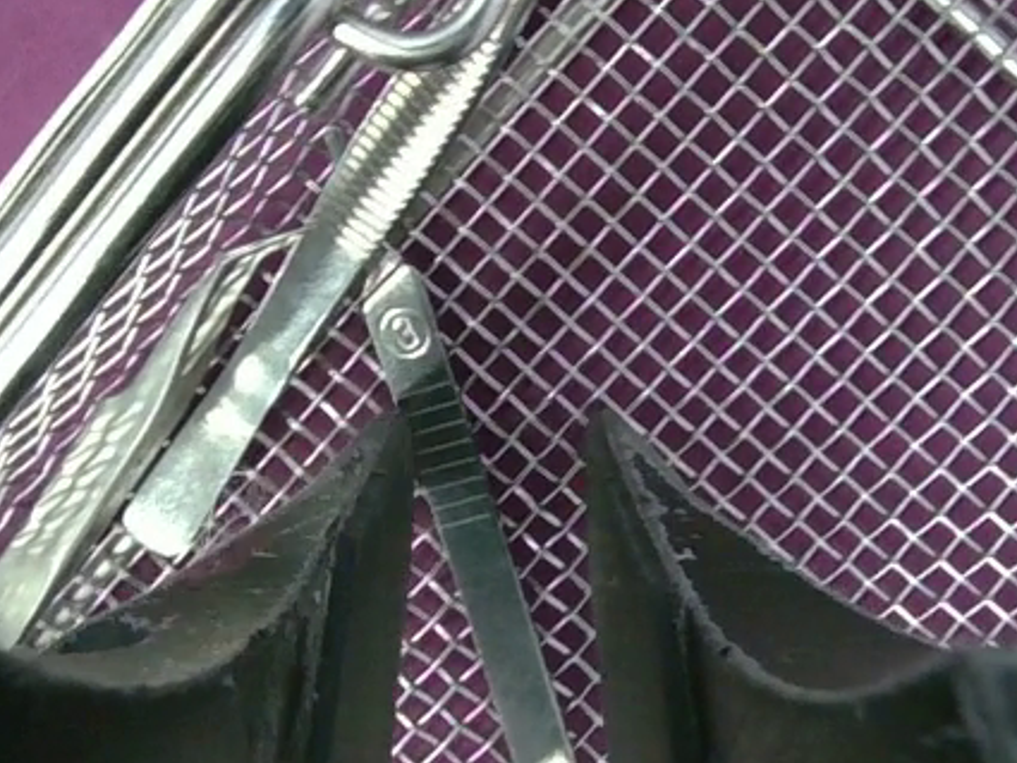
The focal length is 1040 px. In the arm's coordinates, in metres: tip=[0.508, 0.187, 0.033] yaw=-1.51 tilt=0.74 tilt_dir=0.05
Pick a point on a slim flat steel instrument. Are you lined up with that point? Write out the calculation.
Slim flat steel instrument: at (451, 501)
Spot straight below the gripper: (500, 424)
Offset right in the image ≈ -0.008 m
Offset up in the image ≈ -0.011 m
Image right, in the arm's axes = (cos(yaw), sin(yaw)) = (cos(-1.51), sin(-1.51)) = (0.061, -0.998)
Image up, in the arm's axes = (-sin(yaw), cos(yaw)) = (0.998, 0.061)
Move = offset right × image right + offset up × image up = -0.008 × (0.061, -0.998) + (-0.011) × (0.998, 0.061) = (-0.011, 0.007) m
Target = tip + move = (0.508, 0.187) + (-0.011, 0.007) = (0.497, 0.194) m
Distance to move = √((-0.011)² + 0.007²) = 0.013 m
Lined up (within 0.02 m)? 0.013 < 0.02, so yes
